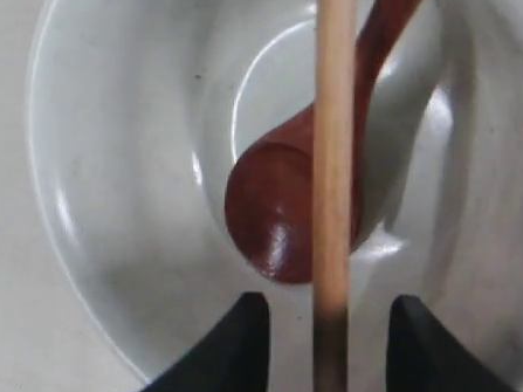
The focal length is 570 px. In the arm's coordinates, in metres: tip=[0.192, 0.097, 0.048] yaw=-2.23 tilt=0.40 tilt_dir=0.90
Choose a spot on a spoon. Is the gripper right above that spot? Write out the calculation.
Spoon: pixel (279, 210)
Where the gripper would land: (387, 252)
Gap right in the image: about -0.025 m
Gap up in the image: about 0.016 m
Image right, in the arm's axes = (cos(yaw), sin(yaw)) = (cos(-2.23), sin(-2.23)) = (-0.612, -0.790)
Image up, in the arm's axes = (-sin(yaw), cos(yaw)) = (0.790, -0.612)
Move = gap right * image right + gap up * image up = -0.025 * (-0.612, -0.790) + 0.016 * (0.790, -0.612) = (0.028, 0.010) m
Goal = tip + move = (0.192, 0.097) + (0.028, 0.010) = (0.220, 0.107) m
Length of the move = sqrt(0.028^2 + 0.010^2) = 0.030 m
Lined up (within 0.02 m)? 0.030 >= 0.02, so no
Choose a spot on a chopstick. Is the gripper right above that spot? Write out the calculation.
Chopstick: pixel (335, 110)
Where the gripper would land: (387, 252)
Gap right in the image: about 0.004 m
Gap up in the image: about 0.052 m
Image right, in the arm's axes = (cos(yaw), sin(yaw)) = (cos(-2.23), sin(-2.23)) = (-0.612, -0.790)
Image up, in the arm's axes = (-sin(yaw), cos(yaw)) = (0.790, -0.612)
Move = gap right * image right + gap up * image up = 0.004 * (-0.612, -0.790) + 0.052 * (0.790, -0.612) = (0.039, -0.035) m
Goal = tip + move = (0.192, 0.097) + (0.039, -0.035) = (0.231, 0.062) m
Length of the move = sqrt(0.039^2 + (-0.035)^2) = 0.052 m
Lined up (within 0.02 m)? 0.052 >= 0.02, so no
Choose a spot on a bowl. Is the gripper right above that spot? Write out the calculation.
Bowl: pixel (115, 169)
Where the gripper would land: (387, 252)
Gap right in the image: about -0.069 m
Gap up in the image: about 0.024 m
Image right, in the arm's axes = (cos(yaw), sin(yaw)) = (cos(-2.23), sin(-2.23)) = (-0.612, -0.790)
Image up, in the arm's axes = (-sin(yaw), cos(yaw)) = (0.790, -0.612)
Move = gap right * image right + gap up * image up = -0.069 * (-0.612, -0.790) + 0.024 * (0.790, -0.612) = (0.061, 0.040) m
Goal = tip + move = (0.192, 0.097) + (0.061, 0.040) = (0.253, 0.137) m
Length of the move = sqrt(0.061^2 + 0.040^2) = 0.073 m
Lined up (within 0.02 m)? 0.073 >= 0.02, so no
